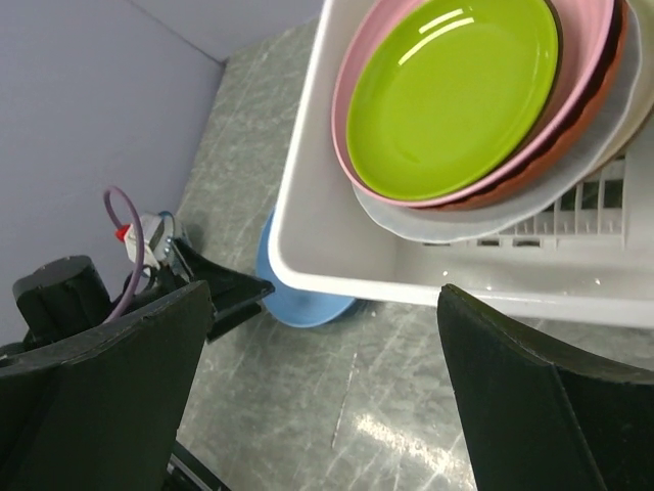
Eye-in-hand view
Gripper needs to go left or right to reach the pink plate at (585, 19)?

right

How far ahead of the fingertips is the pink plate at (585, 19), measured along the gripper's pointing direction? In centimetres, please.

approx. 13.7 centimetres

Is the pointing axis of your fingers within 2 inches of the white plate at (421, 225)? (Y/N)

N

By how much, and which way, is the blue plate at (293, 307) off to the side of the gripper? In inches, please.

1.8 inches left

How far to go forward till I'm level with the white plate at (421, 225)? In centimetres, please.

approx. 10.5 centimetres

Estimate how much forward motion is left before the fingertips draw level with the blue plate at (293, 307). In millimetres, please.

approx. 174 millimetres

